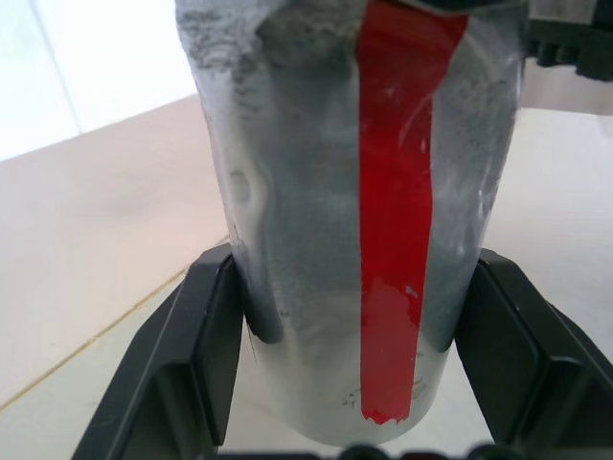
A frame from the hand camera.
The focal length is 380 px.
Depth of the jar at <351, 212> from the viewer in mm? Answer: 59 mm
From where this photo was taken, how far away is the spot at <456, 329> in mm? Answer: 85 mm
I'm checking: the spot at <124, 295> further than 600 mm from the camera? Answer: No
Estimate the camera's range to the spot at <539, 323>. I need it in mm. Answer: 63 mm
Need depth of the spot at <312, 245> from the camera. I need it in mm. Answer: 62 mm
Depth of the spot at <186, 280> from the viewer in mm? Answer: 75 mm
Please compute the straight-line distance between the jar at <351, 212> and the spot at <539, 323>. I need it in mm. Answer: 38 mm
